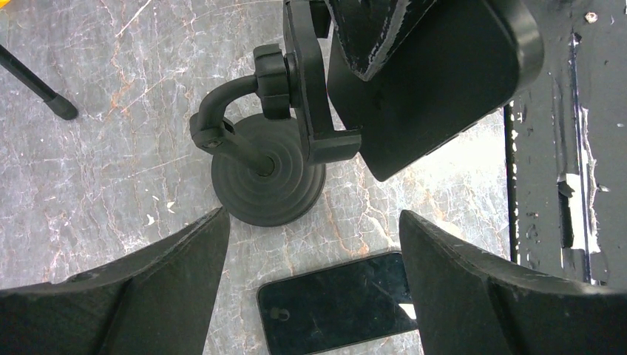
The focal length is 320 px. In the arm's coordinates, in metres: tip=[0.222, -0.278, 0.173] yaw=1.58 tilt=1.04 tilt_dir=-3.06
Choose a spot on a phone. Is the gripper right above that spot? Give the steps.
Phone: at (340, 306)
Going straight down, the gripper lands at: (335, 223)
Offset right in the image ≈ 0.003 m
Offset up in the image ≈ -0.075 m
Image right, in the arm's axes = (cos(yaw), sin(yaw)) = (cos(1.58), sin(1.58)) = (-0.009, 1.000)
Image up, in the arm's axes = (-sin(yaw), cos(yaw)) = (-1.000, -0.009)
Move = offset right · image right + offset up · image up = 0.003 · (-0.009, 1.000) + (-0.075) · (-1.000, -0.009) = (0.075, 0.004) m
New position = tip + move = (0.222, -0.278) + (0.075, 0.004) = (0.297, -0.274) m
Distance to move = √(0.075² + 0.004²) = 0.075 m
Lined up (within 0.02 m)? 0.075 ≥ 0.02, so no
